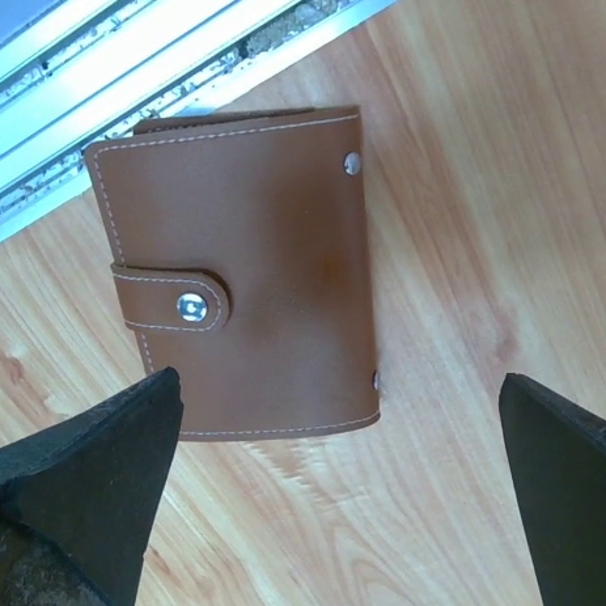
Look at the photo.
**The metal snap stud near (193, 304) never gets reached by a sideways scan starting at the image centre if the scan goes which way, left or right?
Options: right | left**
right

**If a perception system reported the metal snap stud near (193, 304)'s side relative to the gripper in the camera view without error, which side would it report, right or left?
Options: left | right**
left

